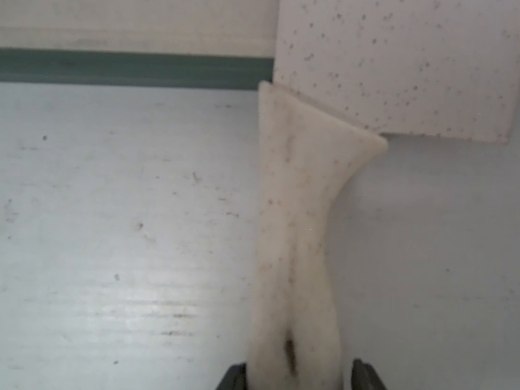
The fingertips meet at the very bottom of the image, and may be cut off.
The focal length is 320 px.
Say whether the off-white knife is left of the gripper.
A: Yes
B: No
Answer:
B
How far must I push the gripper forward so the fingertips line up with the off-white knife?
A: 3.4 cm
B: 2.2 cm
Answer:
A
up or down in the cam view to aim at the off-white knife
A: down
B: up
Answer:
B
